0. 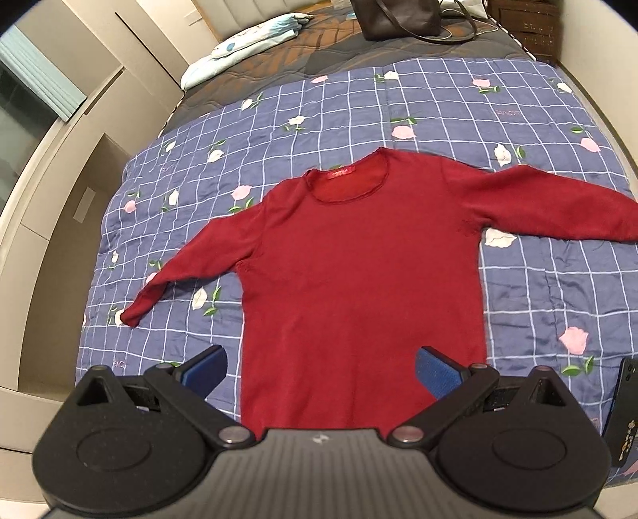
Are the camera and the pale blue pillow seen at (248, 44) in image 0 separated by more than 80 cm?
yes
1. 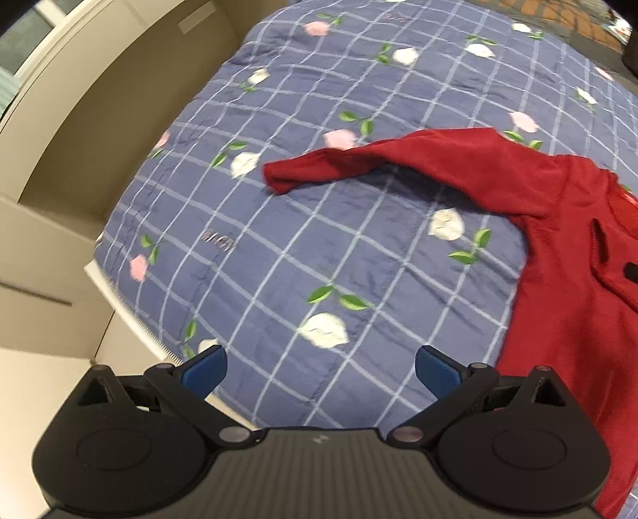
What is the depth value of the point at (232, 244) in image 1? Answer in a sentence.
It's roughly 36.4 cm from the lens.
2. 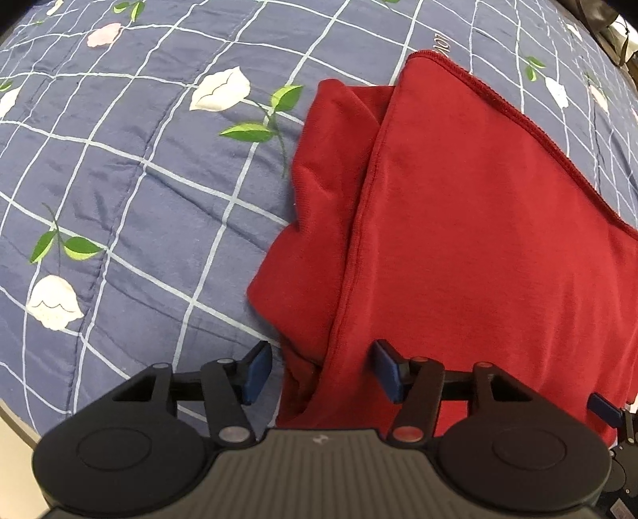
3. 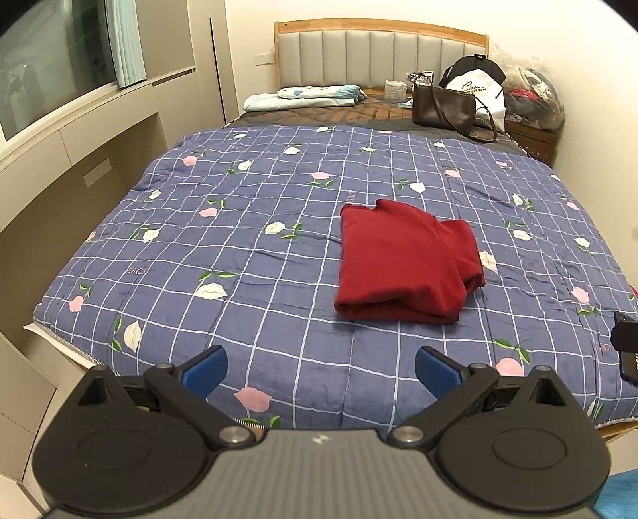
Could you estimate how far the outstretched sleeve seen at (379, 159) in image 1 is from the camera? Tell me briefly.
About 33.5 cm.
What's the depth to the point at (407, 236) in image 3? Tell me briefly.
Estimated at 50.7 cm.
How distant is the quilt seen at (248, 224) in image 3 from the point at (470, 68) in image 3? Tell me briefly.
Approximately 167.6 cm.
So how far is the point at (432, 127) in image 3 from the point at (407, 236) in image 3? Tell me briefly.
Looks like 96.5 cm.
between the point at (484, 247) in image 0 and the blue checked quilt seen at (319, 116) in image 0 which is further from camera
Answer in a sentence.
My answer is the blue checked quilt seen at (319, 116) in image 0.
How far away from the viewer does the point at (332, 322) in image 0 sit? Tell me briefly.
Estimated at 40.8 cm.
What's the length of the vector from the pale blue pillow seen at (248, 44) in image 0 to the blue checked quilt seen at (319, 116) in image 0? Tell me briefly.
approx 88.8 cm
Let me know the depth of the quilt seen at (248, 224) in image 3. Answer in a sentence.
That's 62.7 cm.
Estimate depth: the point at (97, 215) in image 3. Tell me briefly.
152.6 cm from the camera.
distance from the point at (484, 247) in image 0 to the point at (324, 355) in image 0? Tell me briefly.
About 27.9 cm, straight-line.
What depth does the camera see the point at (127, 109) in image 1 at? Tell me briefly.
Approximately 105.4 cm.
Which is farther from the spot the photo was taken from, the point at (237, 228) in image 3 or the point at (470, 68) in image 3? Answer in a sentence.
That's the point at (470, 68) in image 3.
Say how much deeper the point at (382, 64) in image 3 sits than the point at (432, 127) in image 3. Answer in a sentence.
It's 41.3 cm deeper.
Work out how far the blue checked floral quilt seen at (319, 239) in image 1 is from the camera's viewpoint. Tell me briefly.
Depth: 34.8 cm.
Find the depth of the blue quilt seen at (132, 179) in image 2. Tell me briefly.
16.3 cm from the camera.
